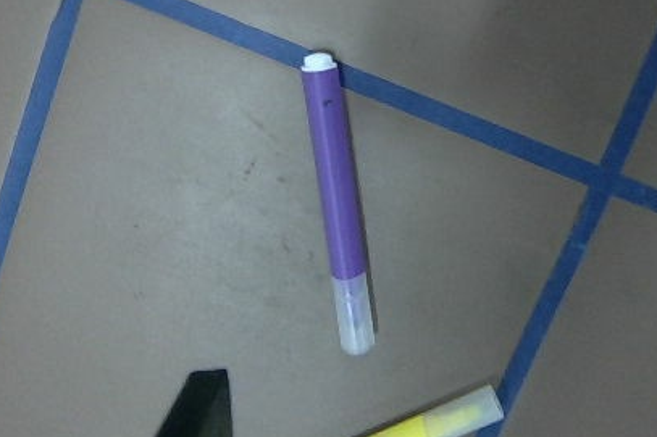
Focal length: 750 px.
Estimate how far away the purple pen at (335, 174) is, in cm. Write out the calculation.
Real size ≈ 13.1 cm
Endpoints: (318, 52), (361, 354)
Size in pixels = √((361 − 318)² + (354 − 52)²) = 305 px
Distance from the camera = focal length × real size / size in pixels = 750 × 13.1 / 305 = 32.2 cm
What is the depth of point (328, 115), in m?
0.301
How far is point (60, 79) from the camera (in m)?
0.308
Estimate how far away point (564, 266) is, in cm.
32.0
